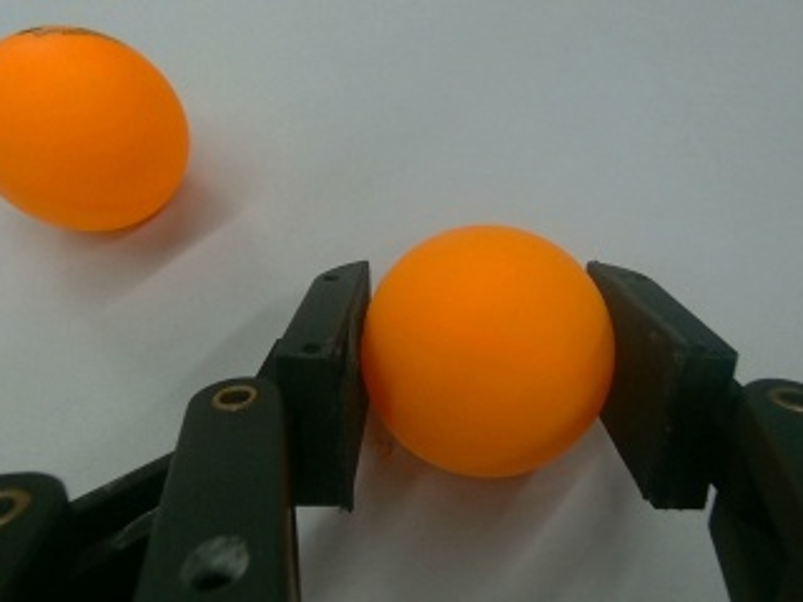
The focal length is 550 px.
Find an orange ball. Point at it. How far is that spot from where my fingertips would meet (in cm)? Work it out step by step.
Where the fingertips would meet: at (470, 310), depth ≈ 11.2 cm
Orange ball: at (71, 114), depth ≈ 9.8 cm
Ahead = object depth - fingertip depth = 9.8 - 11.2 = -1.4 cm
Right of the fingertips ≈ -7.3 cm
Down from the fingertips ≈ -3.6 cm
Total distance = √(ahead² + right² + down²) = √((-1.4)² + (-7.3)² + (-3.6)²) = 8.3 cm
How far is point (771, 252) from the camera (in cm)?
13.2
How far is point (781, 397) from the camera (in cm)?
6.8
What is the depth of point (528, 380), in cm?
7.0
